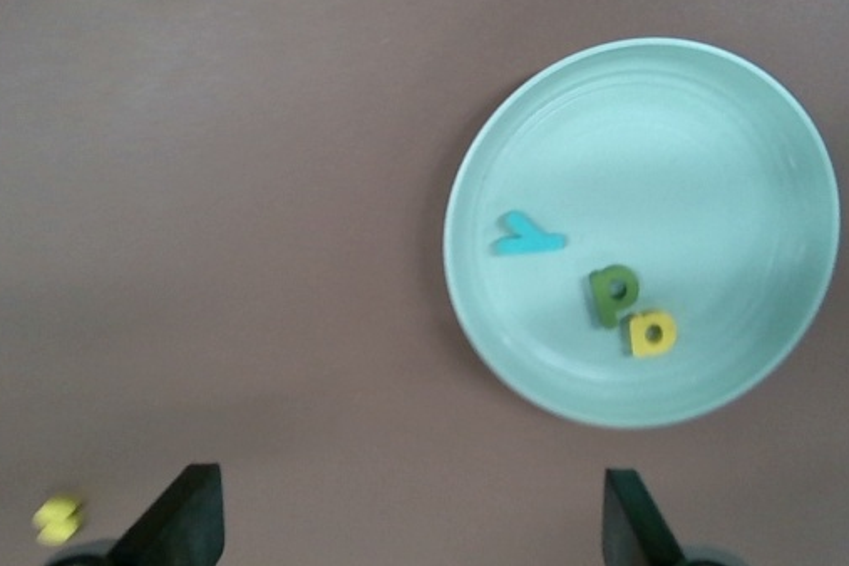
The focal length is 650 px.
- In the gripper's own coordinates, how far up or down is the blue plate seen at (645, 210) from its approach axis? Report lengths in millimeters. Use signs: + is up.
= 58
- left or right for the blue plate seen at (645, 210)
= right
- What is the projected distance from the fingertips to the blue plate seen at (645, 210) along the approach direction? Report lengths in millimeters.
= 185
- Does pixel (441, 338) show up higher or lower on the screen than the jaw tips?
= higher
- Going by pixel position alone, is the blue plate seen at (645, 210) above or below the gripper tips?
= above
